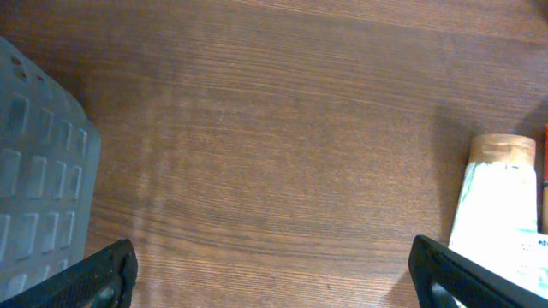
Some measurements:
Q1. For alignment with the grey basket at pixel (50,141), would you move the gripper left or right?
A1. Left

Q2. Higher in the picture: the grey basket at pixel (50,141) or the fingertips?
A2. The grey basket at pixel (50,141)

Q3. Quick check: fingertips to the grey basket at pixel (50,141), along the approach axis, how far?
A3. Approx. 112 mm

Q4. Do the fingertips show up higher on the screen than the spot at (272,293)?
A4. Yes

